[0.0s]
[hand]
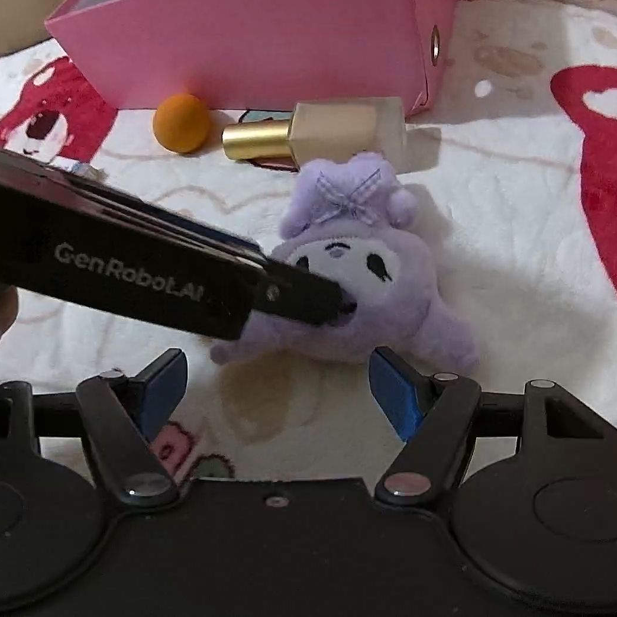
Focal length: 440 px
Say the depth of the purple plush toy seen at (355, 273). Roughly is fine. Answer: 171 millimeters.
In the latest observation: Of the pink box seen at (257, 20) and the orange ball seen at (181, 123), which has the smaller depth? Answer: The pink box.
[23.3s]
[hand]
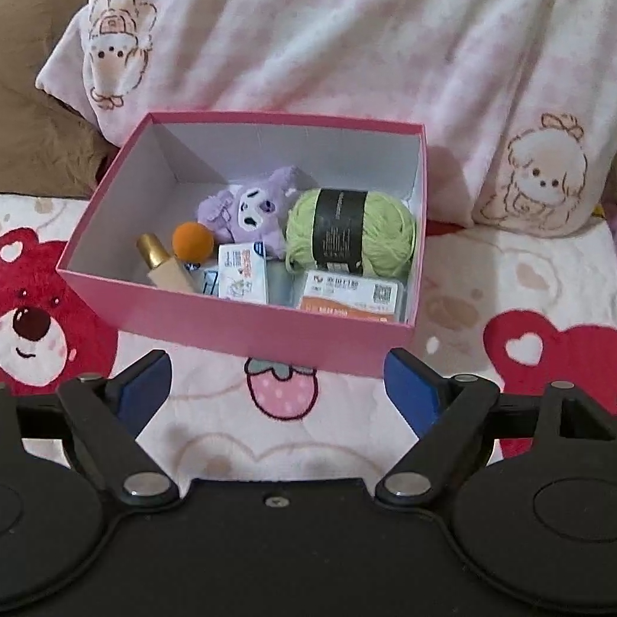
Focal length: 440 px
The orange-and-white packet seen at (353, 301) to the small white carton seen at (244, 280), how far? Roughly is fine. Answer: 98 millimeters.
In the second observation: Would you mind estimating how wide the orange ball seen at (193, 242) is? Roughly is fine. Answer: 45 millimeters.
